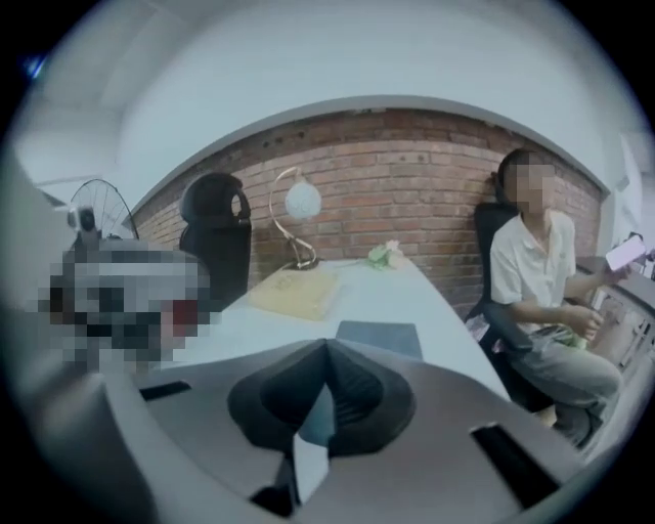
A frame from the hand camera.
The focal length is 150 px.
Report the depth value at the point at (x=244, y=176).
70.9 centimeters
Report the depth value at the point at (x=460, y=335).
22.5 centimeters
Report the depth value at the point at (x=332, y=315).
34.4 centimeters
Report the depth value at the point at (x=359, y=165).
61.2 centimeters
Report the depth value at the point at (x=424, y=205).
61.4 centimeters
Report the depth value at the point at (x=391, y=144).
55.7 centimeters
